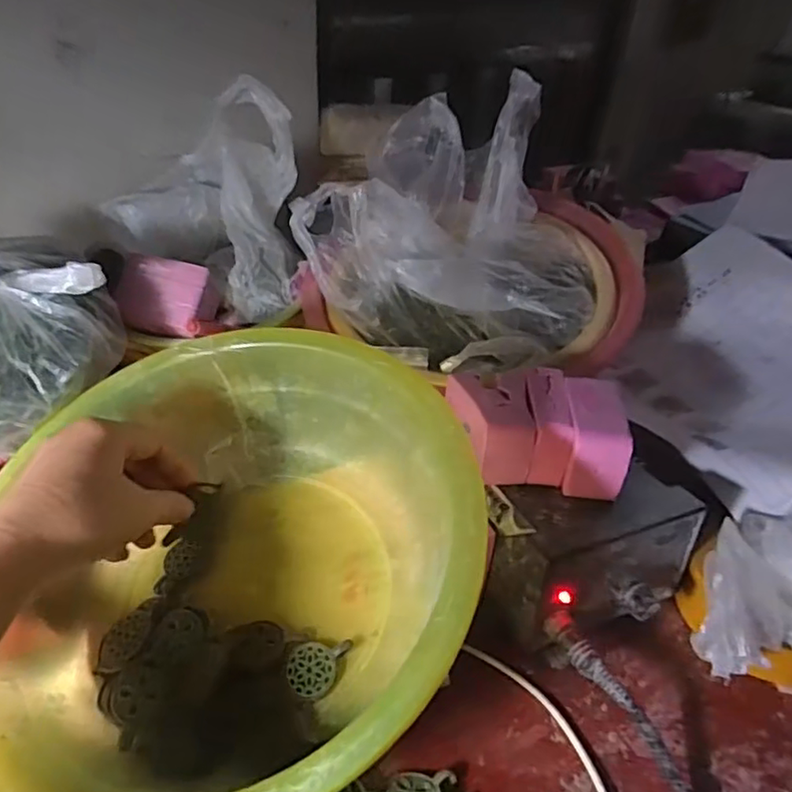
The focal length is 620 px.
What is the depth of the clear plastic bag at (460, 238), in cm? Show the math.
Edge pixels: (431, 97), (506, 367)
Real span ≈ 22.1 cm
Span in the image = sqrt((506 - 431)^2 + (367 - 97)^2) = 280 px
Depth = focal length * real span / span in the image = 620 * 22.1 / 280 = 48.9 cm
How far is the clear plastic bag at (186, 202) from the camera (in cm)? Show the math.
Edge pixels: (121, 252), (281, 102)
Real span ≈ 18.7 cm
Span in the image = sqrt((281 - 121)^2 + (252 - 102)^2) = 219 px
Depth = focal length * real span / span in the image = 620 * 18.7 / 219 = 52.9 cm
